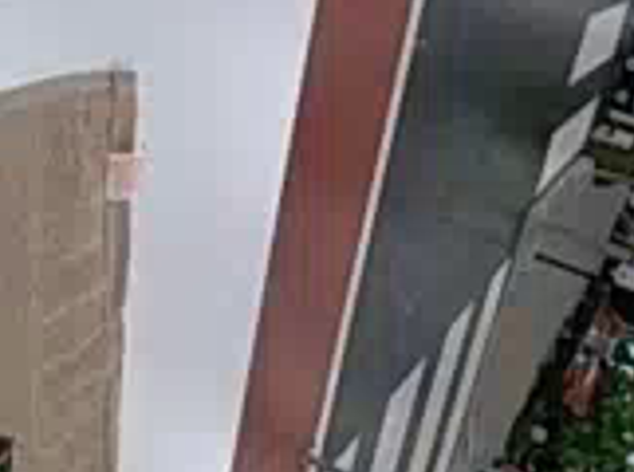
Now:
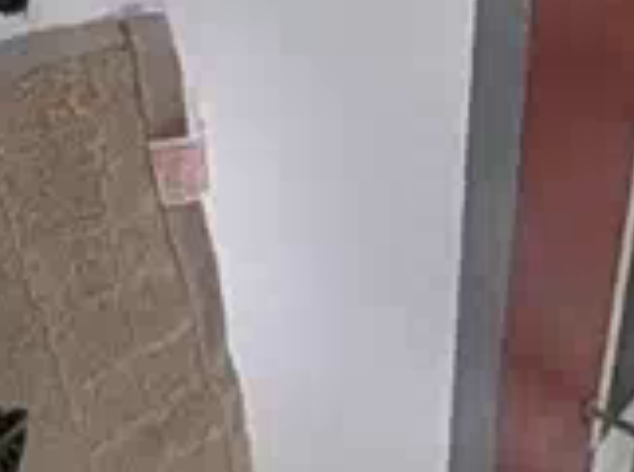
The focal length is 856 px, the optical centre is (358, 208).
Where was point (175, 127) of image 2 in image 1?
[127, 146]
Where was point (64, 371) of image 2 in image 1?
[32, 310]
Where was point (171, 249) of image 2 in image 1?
[106, 232]
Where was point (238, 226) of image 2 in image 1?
[144, 222]
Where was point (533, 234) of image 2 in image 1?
[270, 286]
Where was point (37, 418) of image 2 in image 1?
[10, 342]
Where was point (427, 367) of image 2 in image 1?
[236, 353]
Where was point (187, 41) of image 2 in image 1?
[140, 91]
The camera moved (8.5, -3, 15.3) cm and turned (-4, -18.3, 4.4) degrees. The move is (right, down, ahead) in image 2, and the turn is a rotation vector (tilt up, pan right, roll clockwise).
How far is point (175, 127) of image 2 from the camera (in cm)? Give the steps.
Same point in image 1: (127, 146)
Lens distortion: small
Without the rotation = (127, 146) rotated by (4, 18.3, -4.4) degrees = (399, 95)
Shift in x = 399 - 175 = 224 px
Pixels from centre = 399 - 358 = 41 px
Depth = (focal length * move right - pixels from centre * move ahead) / shift = (856 * 8.5 - 41 * 15.3) / 224 = (7276 - 627.3) / 224 = 6648.7 / 224 = 29.7 cm
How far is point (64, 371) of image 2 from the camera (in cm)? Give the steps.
Same point in image 1: (32, 310)
Lens distortion: small
Without the rotation = (32, 310) rotated by (4, 18.3, -4.4) degrees = (327, 258)
Shift in x = 327 - 64 = 263 px
Pixels from centre = 327 - 358 = -31 px
Depth = (focal length * move right - pixels from centre * move ahead) / shift = (856 * 8.5 - (-31) * 15.3) / 263 = (7276 - (-474.3)) / 263 = 7750.3 / 263 = 29.5 cm
